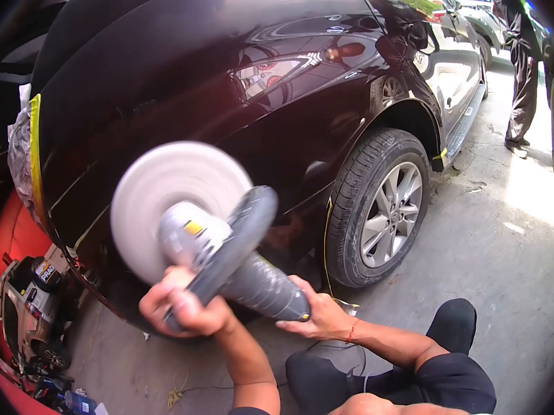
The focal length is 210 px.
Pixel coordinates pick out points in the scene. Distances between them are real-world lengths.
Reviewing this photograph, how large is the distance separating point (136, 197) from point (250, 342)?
0.917ft

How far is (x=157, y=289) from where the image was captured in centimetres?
16.6

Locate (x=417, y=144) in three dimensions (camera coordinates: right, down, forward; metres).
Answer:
(0.524, -0.236, 0.640)

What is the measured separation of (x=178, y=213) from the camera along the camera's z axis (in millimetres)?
238

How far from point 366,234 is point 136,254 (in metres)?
0.657

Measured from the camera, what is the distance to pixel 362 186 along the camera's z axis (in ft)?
1.811

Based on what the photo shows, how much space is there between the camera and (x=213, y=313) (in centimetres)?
18.4

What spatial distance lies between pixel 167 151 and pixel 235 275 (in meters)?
0.198

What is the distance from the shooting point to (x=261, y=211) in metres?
0.214

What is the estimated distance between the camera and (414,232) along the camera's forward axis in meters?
0.864

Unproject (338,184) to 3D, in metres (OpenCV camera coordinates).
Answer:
(0.176, -0.067, 0.588)

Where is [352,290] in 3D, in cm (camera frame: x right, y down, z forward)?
(38.3, 41.6, 96.6)

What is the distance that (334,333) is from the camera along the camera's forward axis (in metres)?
0.310

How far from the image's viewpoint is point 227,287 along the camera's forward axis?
243 mm

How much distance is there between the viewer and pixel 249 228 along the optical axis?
19.7 cm

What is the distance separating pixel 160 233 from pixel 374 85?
4.210 feet

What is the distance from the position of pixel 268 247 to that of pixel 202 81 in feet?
1.670
